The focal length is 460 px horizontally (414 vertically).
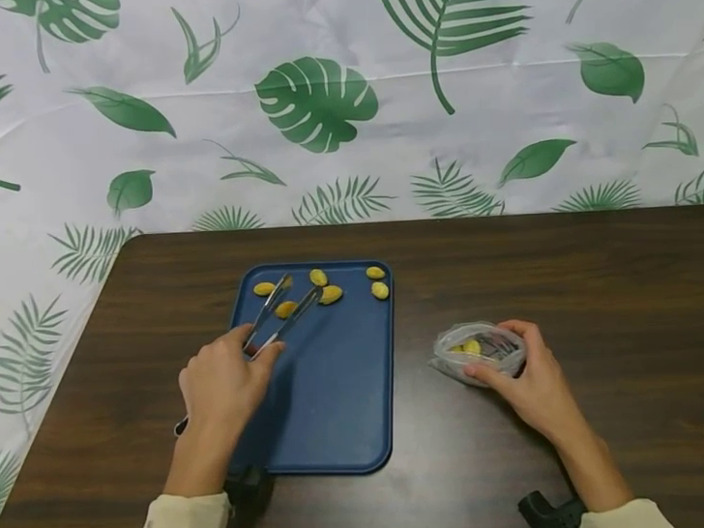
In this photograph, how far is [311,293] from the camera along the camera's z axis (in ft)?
1.949

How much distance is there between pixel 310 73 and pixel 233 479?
0.499 meters

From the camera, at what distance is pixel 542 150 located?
621 mm

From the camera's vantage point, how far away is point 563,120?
57.4 centimetres

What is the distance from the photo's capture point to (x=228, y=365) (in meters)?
0.475

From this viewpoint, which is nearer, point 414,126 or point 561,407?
point 561,407

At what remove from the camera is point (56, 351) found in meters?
0.685

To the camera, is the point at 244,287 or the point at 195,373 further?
the point at 244,287

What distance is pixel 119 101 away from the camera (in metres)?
0.596

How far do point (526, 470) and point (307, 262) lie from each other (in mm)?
410

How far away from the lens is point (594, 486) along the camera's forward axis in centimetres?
42.9

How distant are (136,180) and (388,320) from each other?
422 mm

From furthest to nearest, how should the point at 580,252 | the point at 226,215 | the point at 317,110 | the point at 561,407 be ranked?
the point at 226,215
the point at 580,252
the point at 317,110
the point at 561,407

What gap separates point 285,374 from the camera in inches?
24.03

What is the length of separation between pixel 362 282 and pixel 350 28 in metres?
0.356

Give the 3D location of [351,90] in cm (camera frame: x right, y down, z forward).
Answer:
(0.0, -23.4, 55.6)

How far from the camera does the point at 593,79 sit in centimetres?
52.2

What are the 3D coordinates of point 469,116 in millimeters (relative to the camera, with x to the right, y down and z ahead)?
(153, -213, 580)

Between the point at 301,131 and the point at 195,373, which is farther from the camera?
the point at 301,131

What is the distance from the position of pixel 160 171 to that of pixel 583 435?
656 mm

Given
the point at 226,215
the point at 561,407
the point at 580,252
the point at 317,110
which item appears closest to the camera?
the point at 561,407

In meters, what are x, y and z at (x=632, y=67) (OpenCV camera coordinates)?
(0.330, -0.256, 0.506)

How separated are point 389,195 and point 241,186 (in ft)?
0.730
